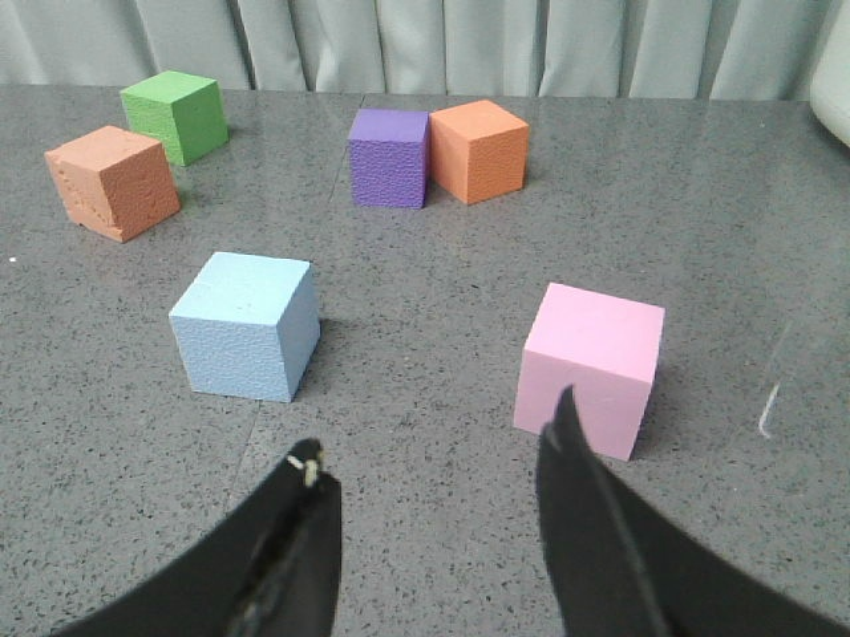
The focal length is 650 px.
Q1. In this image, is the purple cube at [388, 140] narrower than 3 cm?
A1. No

